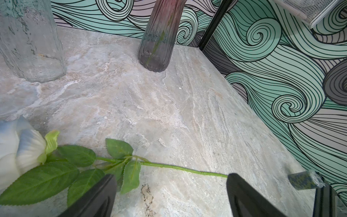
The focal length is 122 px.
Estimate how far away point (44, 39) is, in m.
0.19
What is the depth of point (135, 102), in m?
0.29
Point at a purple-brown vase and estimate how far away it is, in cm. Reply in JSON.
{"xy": [157, 41], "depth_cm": 33.4}
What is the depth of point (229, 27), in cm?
59.1
